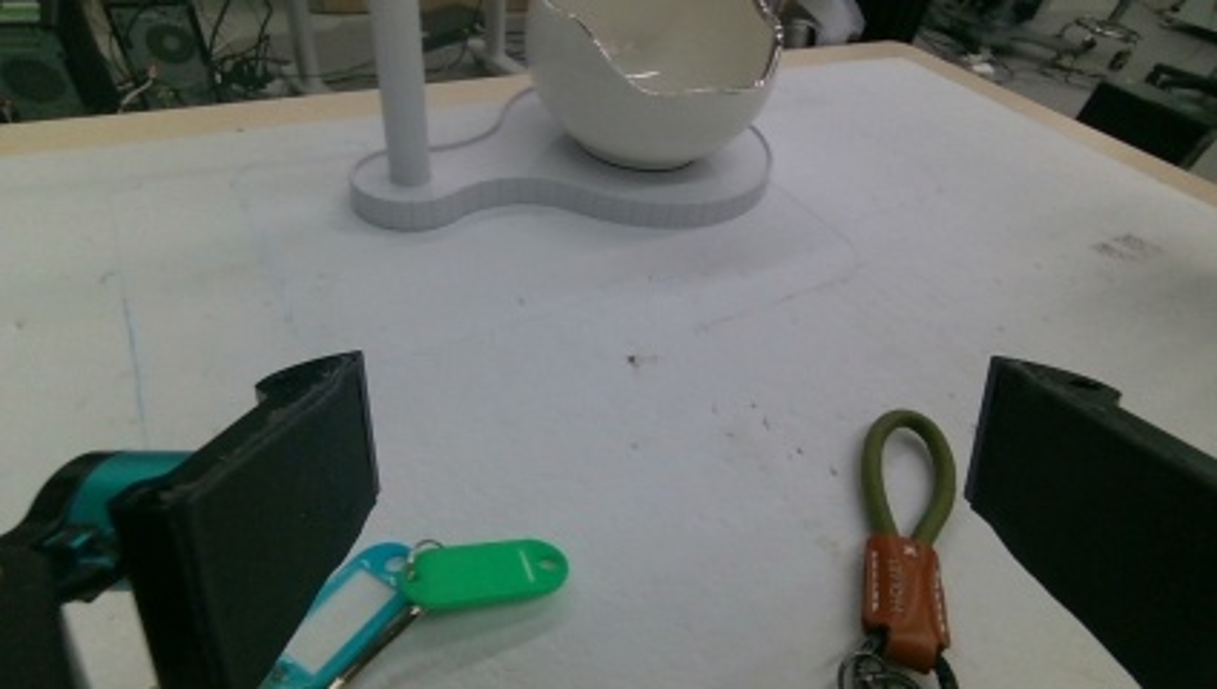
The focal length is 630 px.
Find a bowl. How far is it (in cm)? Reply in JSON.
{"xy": [652, 70], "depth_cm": 37.5}
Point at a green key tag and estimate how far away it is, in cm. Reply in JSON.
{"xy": [475, 575], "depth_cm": 17.4}
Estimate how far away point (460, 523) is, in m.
0.196
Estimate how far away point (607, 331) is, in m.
0.270
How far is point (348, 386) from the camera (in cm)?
8.6
